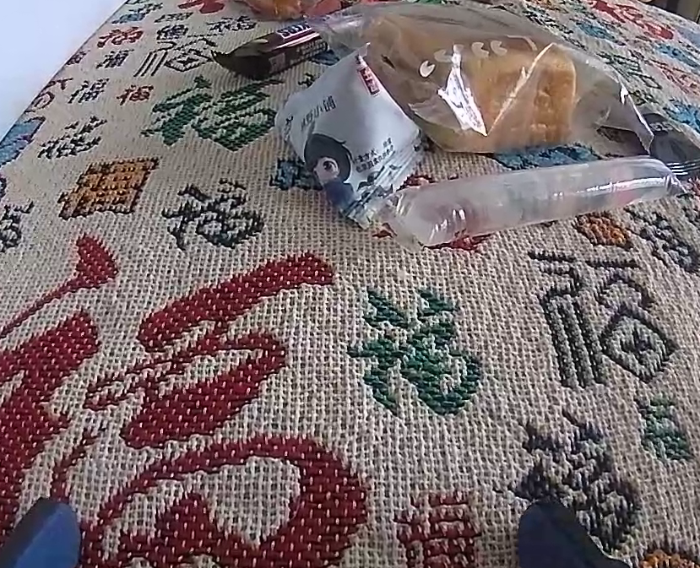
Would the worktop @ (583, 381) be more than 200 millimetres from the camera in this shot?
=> no
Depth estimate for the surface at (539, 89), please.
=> roughly 195 millimetres
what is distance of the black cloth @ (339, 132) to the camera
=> no black cloth in view
